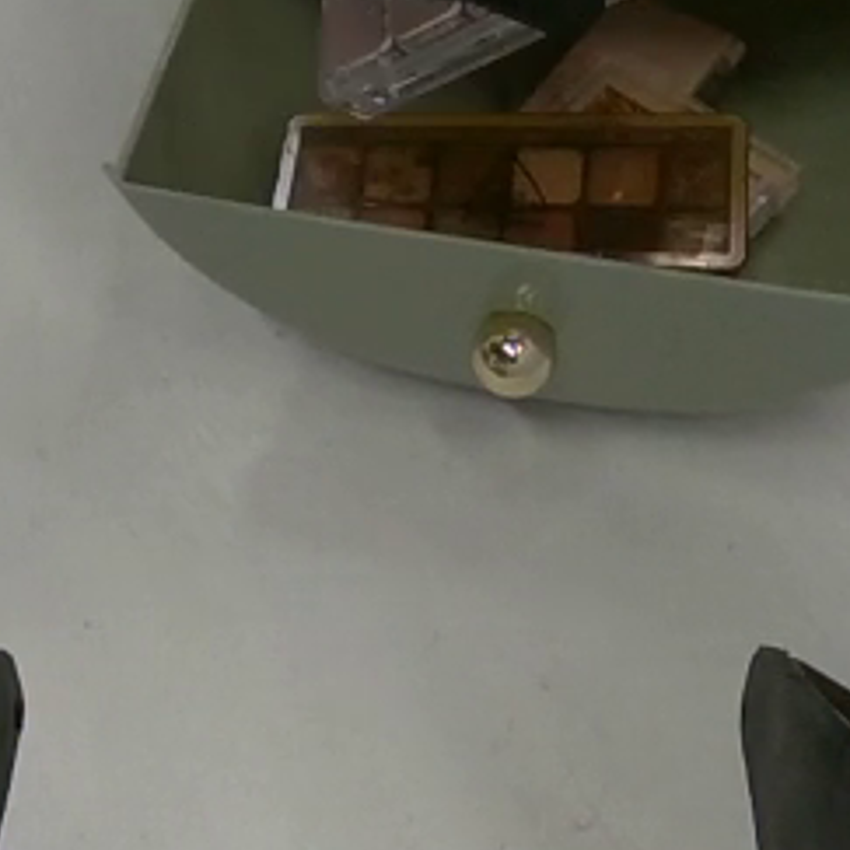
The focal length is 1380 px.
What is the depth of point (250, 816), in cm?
36.9
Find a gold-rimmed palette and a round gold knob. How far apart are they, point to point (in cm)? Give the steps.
Gold-rimmed palette: at (512, 180), depth ≈ 37.9 cm
Round gold knob: at (512, 348), depth ≈ 36.0 cm
Difference across the image ≈ 4.9 cm
Depth difference = 37.9 - 36.0 = 1.9 cm
Distance = sqrt(difference across the image^2 + depth difference^2) = sqrt(4.9^2 + 1.9^2) = 5.3 cm
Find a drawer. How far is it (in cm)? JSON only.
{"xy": [334, 274], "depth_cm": 36.5}
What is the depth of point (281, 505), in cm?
40.9
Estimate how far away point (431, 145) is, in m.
0.385
